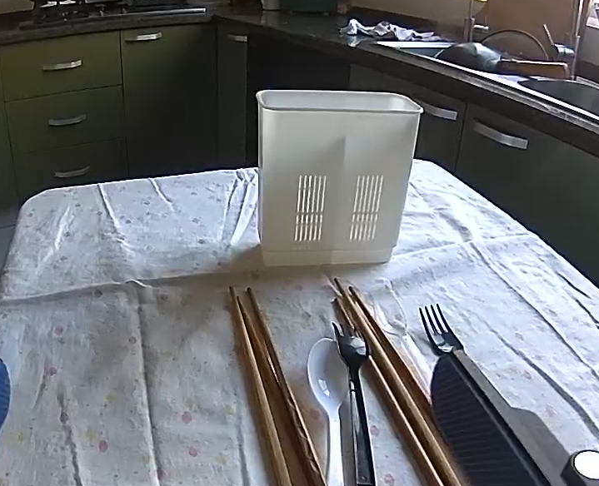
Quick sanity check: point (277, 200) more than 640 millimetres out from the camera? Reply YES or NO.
NO.
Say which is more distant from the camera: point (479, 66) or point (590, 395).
Point (479, 66).
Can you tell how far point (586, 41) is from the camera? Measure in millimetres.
1196 millimetres.
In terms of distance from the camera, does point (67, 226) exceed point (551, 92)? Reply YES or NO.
NO.
